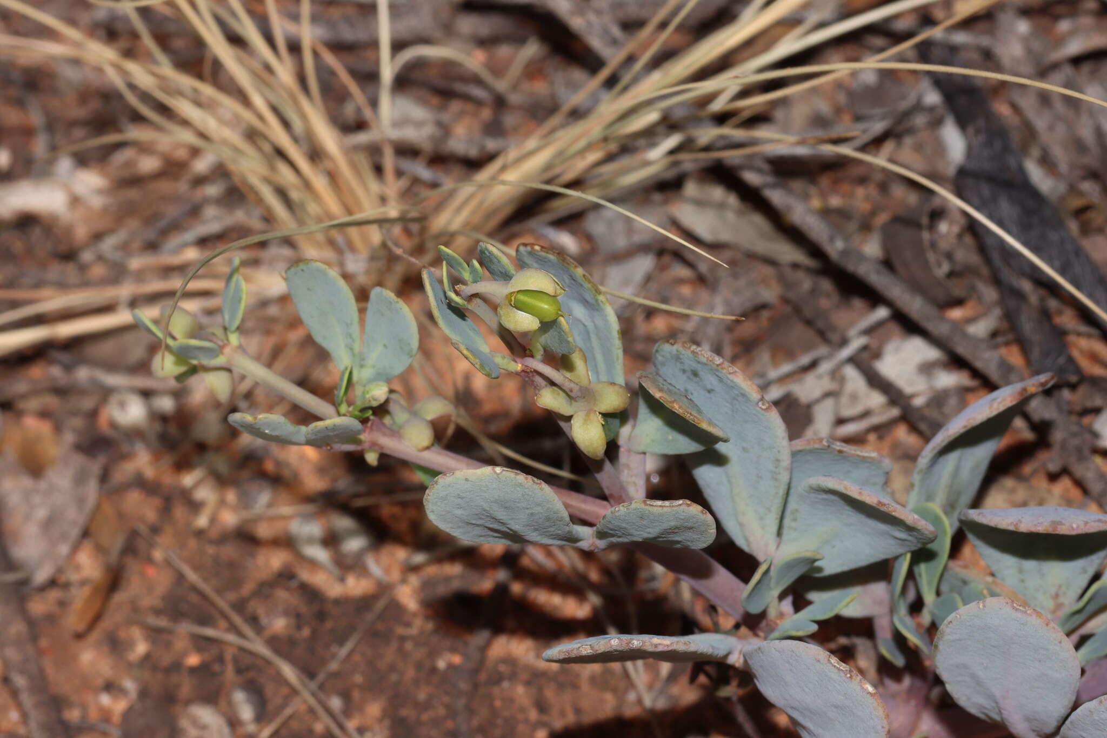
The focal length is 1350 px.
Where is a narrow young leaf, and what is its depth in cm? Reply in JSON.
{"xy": [649, 649], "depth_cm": 14.7}
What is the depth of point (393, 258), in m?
0.240
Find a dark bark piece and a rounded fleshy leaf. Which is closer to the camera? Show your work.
Dark bark piece: at (1013, 213), depth ≈ 22.8 cm
Rounded fleshy leaf: at (746, 447), depth ≈ 16.3 cm
Depths: 16.3 < 22.8
Answer: rounded fleshy leaf
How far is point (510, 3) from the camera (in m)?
0.276
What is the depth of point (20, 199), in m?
0.282
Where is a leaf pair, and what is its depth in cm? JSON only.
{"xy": [549, 518], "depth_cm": 14.8}
